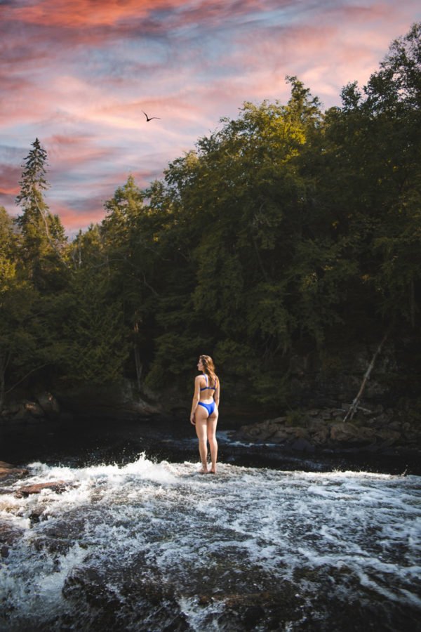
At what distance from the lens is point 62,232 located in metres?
55.6

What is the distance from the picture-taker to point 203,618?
450cm

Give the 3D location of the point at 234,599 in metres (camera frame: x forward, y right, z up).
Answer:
(4.72, 0.24, -2.86)

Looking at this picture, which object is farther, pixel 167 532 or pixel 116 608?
pixel 167 532

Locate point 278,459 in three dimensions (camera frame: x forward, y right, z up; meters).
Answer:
(15.22, 2.20, -4.67)

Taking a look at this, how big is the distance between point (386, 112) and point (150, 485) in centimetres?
1864

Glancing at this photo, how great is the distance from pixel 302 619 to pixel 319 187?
68.6 ft

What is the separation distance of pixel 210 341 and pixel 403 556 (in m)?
20.6

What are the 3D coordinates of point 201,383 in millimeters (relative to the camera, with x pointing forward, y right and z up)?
(9656, -181, -1398)

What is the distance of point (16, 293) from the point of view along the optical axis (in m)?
27.4

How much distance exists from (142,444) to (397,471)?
9723 millimetres

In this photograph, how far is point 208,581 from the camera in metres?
5.07

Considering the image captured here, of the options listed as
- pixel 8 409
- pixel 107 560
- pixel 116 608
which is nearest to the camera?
pixel 116 608

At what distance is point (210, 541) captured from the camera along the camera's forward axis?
6062mm

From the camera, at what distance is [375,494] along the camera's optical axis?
26.4 ft

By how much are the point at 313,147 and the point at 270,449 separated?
1501 cm

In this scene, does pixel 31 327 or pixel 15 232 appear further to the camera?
pixel 15 232

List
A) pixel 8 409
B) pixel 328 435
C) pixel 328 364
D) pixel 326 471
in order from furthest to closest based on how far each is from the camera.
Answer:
pixel 8 409
pixel 328 364
pixel 328 435
pixel 326 471

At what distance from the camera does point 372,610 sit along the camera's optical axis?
4496 millimetres

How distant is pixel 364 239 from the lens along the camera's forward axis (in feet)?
73.9

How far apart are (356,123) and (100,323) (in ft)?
59.2

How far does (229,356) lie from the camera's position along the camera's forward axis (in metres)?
23.6

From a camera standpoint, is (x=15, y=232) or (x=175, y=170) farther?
(x=15, y=232)
